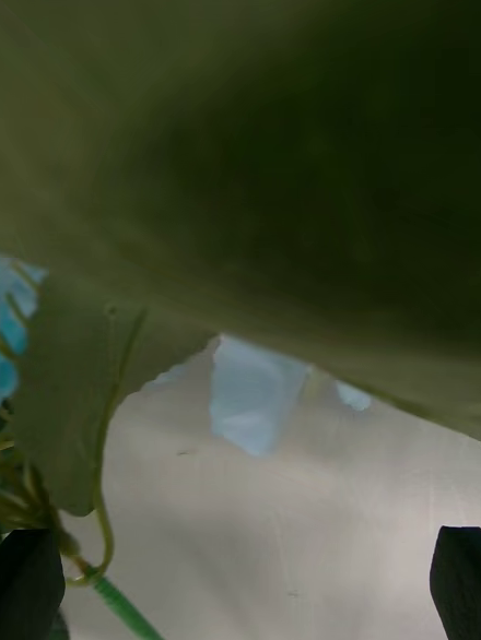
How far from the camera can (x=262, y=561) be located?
6.06 inches

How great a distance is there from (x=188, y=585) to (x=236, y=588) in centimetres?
1.9

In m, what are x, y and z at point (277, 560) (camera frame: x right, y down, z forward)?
(0.013, 0.087, 0.152)

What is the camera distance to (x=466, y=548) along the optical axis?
85 millimetres

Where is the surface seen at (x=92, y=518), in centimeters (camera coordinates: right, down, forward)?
(-6.0, 8.0, 17.0)

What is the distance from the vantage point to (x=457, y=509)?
135 millimetres

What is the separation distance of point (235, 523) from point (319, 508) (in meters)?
0.032

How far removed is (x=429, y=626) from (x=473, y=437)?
0.068 metres

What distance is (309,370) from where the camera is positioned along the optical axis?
142 mm

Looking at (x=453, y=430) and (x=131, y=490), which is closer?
(x=453, y=430)

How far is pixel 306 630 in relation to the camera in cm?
15.3

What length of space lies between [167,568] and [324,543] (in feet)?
0.206

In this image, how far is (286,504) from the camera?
149 millimetres

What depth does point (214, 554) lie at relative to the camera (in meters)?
0.158

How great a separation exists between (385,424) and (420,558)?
0.155ft

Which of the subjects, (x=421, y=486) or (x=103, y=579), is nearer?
(x=421, y=486)

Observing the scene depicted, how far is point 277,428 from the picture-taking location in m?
0.147

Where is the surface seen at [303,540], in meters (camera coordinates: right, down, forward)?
(0.022, 0.078, 0.149)

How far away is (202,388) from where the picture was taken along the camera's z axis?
152 mm

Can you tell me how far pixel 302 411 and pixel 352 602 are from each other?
7.1cm
